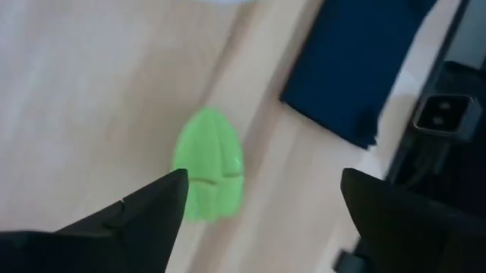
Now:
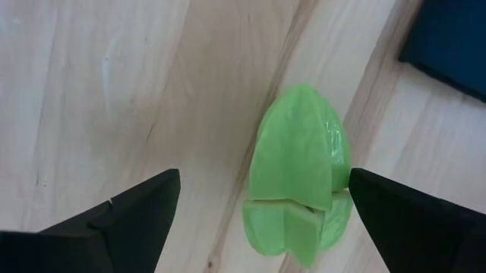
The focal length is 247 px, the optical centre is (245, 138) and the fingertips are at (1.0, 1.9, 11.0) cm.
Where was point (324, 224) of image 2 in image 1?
[221, 193]
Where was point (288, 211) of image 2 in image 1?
[197, 184]
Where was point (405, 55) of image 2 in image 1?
[282, 97]
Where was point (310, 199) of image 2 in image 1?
[210, 175]
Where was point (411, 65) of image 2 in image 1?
[288, 104]
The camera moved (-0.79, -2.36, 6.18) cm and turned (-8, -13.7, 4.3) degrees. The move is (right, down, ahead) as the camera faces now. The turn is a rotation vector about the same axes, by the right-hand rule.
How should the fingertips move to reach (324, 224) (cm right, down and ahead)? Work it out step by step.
In image 1: (221, 193)
Lens distortion: small
Without the rotation = (221, 193) rotated by (8, 13.7, -4.3) degrees = (283, 157)
Parallax in y = 157 - 224 = -67 px
Pixels from centre = 157 - 138 = 19 px
Depth = (focal length * move down - pixels from centre * move ahead) / parallax = (247 * (-2.36) - 19 * 6.18) / (-67) = (-582.92 - 117.42) / (-67) = -700.34 / (-67) = 10.5 cm
Right of the camera = (x - centre x) * depth / focal length = (324 - 245) * 10.5 / 247 = 3.4 cm
Down from the camera = (y - centre y) * depth / focal length = (224 - 138) * 10.5 / 247 = 3.7 cm
From the fingertips = (right, down, depth) - fingertips = (3.4, 3.7, 10.5) - (1.0, 1.9, 11.0) = (2.4, 1.8, -0.5) cm
Would the fingertips close on that exact spot? maybe
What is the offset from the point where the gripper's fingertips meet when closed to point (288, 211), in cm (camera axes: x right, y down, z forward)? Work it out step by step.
In image 1: (197, 184)
Lens distortion: small
Without the rotation = (197, 184) rotated by (8, 13.7, -4.3) degrees = (259, 150)
Parallax in y = 150 - 211 = -61 px
Pixels from centre = 150 - 138 = 12 px
Depth = (focal length * move down - pixels from centre * move ahead) / parallax = (247 * (-2.36) - 12 * 6.18) / (-61) = (-582.92 - 74.16) / (-61) = -657.08 / (-61) = 10.8 cm
Right of the camera = (x - centre x) * depth / focal length = (288 - 245) * 10.8 / 247 = 1.9 cm
Down from the camera = (y - centre y) * depth / focal length = (211 - 138) * 10.8 / 247 = 3.2 cm
From the fingertips = (right, down, depth) - fingertips = (1.9, 3.2, 10.8) - (1.0, 1.9, 11.0) = (0.9, 1.3, -0.2) cm
Would the fingertips close on that exact spot? maybe
